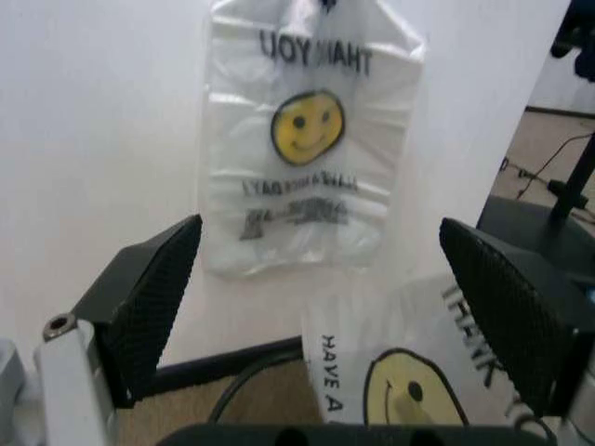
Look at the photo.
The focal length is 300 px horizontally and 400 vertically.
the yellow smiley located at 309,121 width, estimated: 12.0 cm.
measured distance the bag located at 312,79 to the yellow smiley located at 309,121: 4.4 cm.
